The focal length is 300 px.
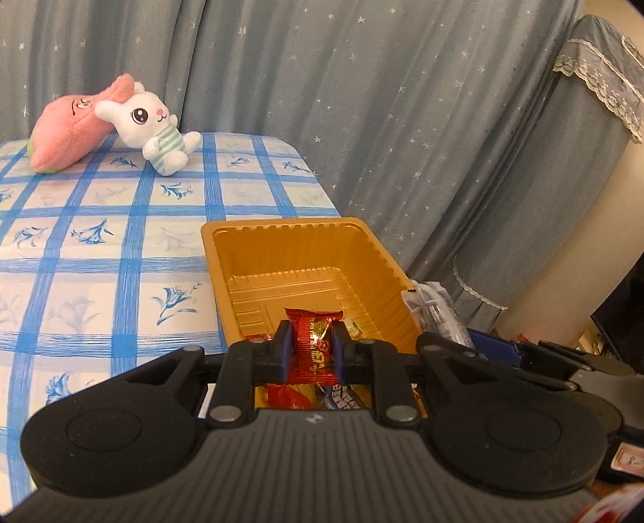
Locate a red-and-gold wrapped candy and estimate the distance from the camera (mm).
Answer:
(313, 342), 141 mm

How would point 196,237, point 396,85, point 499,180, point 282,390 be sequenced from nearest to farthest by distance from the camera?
point 282,390 → point 196,237 → point 396,85 → point 499,180

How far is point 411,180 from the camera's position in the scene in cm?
103.8

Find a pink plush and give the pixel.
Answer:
[67,137]

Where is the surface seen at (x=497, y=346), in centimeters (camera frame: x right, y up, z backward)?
(12.6, -6.3, -17.2)

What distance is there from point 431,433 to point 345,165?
2.902 ft

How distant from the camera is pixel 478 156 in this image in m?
1.056

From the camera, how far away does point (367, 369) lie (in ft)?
0.311

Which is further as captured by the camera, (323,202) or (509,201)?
(509,201)

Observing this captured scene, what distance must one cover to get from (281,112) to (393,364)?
0.779 m

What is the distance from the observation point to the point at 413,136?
3.066 feet

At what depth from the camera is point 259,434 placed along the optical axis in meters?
0.053

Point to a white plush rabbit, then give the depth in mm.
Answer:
(155,127), 400 mm

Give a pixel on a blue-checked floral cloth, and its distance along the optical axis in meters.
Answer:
[101,250], 0.307 meters

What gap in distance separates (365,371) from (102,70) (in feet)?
2.767

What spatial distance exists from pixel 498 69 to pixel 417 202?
598 millimetres

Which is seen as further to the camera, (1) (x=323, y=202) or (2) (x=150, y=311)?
(1) (x=323, y=202)

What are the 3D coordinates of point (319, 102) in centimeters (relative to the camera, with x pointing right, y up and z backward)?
(1.4, 41.3, -74.2)

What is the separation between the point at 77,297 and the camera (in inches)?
9.92

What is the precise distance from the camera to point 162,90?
544mm

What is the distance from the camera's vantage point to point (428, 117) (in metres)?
0.884

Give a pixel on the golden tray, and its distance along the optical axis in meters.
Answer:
(282, 229), 0.348 meters
